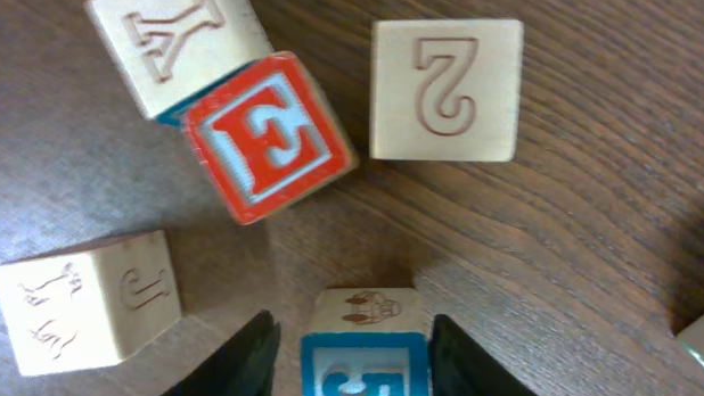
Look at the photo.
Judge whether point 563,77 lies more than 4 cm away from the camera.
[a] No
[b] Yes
[b]
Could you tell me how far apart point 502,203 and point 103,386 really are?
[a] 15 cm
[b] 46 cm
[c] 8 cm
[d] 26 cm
[a]
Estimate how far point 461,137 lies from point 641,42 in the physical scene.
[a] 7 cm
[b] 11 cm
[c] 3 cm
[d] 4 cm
[a]
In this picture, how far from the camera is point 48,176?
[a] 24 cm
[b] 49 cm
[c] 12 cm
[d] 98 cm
[c]
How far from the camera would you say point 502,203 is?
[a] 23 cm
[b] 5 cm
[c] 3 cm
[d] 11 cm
[d]
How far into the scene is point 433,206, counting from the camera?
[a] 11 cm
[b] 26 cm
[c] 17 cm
[a]
